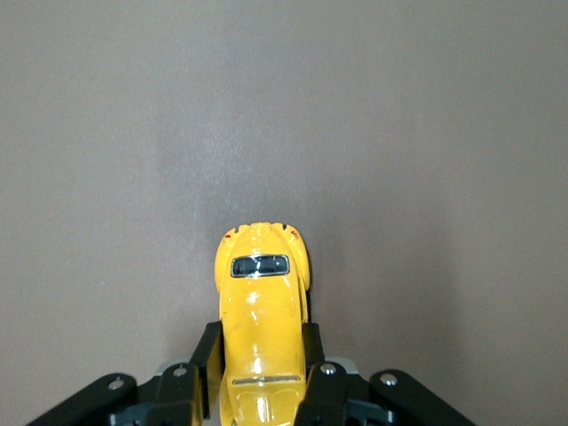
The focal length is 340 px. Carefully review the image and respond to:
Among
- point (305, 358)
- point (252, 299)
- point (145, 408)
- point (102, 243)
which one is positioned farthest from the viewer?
point (102, 243)

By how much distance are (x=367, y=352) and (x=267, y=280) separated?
0.240 ft

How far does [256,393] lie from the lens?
0.15 m

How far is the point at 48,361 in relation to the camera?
7.07 inches

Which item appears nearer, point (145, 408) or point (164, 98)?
point (145, 408)

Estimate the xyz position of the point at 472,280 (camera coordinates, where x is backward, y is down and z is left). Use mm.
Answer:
(-184, 36, -101)

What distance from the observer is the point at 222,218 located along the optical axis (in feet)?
0.61

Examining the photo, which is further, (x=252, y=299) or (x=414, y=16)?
(x=414, y=16)

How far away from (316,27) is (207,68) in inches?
2.60

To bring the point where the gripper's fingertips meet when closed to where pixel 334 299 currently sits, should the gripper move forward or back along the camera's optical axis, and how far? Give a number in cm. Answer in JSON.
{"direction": "forward", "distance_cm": 1.9}

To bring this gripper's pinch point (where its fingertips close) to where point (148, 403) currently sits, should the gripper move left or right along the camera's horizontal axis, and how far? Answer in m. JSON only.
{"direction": "left", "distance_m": 0.032}

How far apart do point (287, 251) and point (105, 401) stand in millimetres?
90

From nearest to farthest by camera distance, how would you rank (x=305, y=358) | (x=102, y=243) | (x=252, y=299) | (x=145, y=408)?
(x=145, y=408) → (x=305, y=358) → (x=252, y=299) → (x=102, y=243)

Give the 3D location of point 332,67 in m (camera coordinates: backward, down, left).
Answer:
(-0.192, -0.082, -0.026)

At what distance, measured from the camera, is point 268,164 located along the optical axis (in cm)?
18.8

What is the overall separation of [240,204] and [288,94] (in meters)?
0.07

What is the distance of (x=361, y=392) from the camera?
110mm

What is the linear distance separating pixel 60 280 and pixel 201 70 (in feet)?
0.45

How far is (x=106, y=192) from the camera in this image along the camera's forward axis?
186 mm

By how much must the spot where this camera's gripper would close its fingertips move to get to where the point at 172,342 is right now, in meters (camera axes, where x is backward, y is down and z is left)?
(-0.017, 0.008, 0.049)

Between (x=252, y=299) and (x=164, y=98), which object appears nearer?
(x=252, y=299)

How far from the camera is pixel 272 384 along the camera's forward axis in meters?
0.15

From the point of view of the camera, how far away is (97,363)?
0.18 m

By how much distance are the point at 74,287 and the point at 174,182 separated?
77mm

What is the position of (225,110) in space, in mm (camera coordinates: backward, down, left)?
(-190, -57, 33)

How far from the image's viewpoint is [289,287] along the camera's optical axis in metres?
0.15

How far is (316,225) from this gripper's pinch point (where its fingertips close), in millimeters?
64
